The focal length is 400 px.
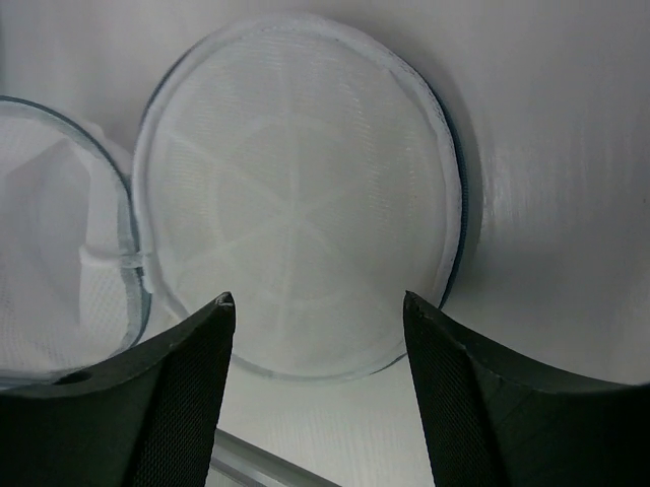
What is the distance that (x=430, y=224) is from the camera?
0.475 ft

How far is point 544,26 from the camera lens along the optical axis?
11.2 centimetres

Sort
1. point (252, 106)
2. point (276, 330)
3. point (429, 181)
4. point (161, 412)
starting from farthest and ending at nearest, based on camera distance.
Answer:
point (276, 330) > point (252, 106) > point (429, 181) > point (161, 412)

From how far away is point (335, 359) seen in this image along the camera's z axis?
186mm

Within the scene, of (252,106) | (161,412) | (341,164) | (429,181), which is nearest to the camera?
(161,412)

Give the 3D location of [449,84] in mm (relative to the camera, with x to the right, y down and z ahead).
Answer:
(42, -53, 132)

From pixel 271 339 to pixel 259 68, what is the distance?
0.14 meters

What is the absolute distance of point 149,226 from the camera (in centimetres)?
22.2

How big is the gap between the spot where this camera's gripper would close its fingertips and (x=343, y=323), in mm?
35

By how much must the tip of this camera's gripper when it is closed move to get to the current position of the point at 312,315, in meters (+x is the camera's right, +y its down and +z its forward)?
(-0.003, 0.013, 0.041)

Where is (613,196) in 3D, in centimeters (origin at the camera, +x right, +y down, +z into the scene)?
(8.1, -1.3, 10.9)

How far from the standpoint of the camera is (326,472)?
8.04 inches

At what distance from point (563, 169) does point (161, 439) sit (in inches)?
4.95

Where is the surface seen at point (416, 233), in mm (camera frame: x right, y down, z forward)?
(35, -4, 149)

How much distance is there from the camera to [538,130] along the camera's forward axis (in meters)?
0.12

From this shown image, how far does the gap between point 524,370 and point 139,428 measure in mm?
73

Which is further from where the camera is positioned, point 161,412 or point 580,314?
point 580,314

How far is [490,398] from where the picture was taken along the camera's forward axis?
7.3 cm

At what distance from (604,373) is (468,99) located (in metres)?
0.09

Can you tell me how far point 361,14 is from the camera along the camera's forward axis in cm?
14.7

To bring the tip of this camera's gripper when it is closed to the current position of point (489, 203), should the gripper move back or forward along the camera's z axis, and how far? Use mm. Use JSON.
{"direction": "back", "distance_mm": 19}

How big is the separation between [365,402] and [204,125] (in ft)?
0.52

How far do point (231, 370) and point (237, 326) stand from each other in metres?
0.03

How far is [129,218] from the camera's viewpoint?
8.61 inches

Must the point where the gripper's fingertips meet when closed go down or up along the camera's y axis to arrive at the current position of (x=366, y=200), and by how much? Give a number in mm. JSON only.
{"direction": "up", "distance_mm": 39}

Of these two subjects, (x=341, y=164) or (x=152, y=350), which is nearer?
(x=152, y=350)

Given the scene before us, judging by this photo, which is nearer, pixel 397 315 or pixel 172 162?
pixel 397 315
